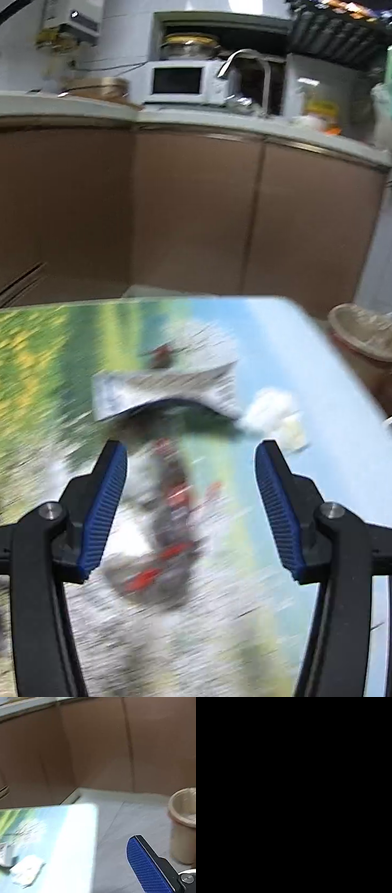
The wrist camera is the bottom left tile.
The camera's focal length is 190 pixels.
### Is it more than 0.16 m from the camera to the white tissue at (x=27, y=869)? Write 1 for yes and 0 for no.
1

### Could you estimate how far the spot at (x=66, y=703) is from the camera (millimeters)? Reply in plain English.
The spot at (x=66, y=703) lies at roughly 1139 mm from the camera.

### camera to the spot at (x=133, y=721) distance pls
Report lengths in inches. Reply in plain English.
Along the camera's viewing axis, the spot at (x=133, y=721) is 41.0 in out.

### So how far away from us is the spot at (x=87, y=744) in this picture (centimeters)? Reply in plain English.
The range from the camera to the spot at (x=87, y=744) is 124.6 cm.

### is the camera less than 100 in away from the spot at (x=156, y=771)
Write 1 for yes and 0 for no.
1

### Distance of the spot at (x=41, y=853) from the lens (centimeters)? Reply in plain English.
The spot at (x=41, y=853) is at a depth of 41.3 cm.

